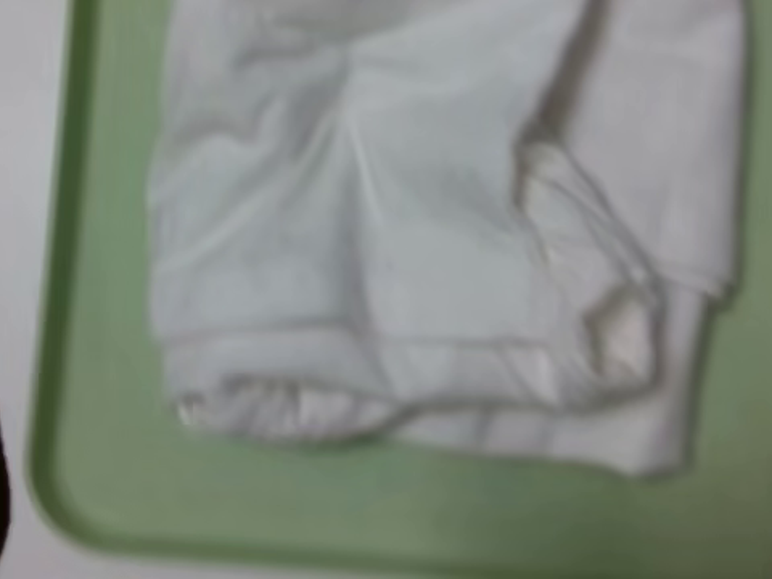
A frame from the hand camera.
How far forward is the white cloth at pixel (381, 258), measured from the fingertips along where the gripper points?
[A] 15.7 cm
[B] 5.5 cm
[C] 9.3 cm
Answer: A
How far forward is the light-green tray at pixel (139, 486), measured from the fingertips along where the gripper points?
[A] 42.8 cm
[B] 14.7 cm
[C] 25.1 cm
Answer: B
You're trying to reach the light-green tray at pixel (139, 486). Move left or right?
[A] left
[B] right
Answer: A
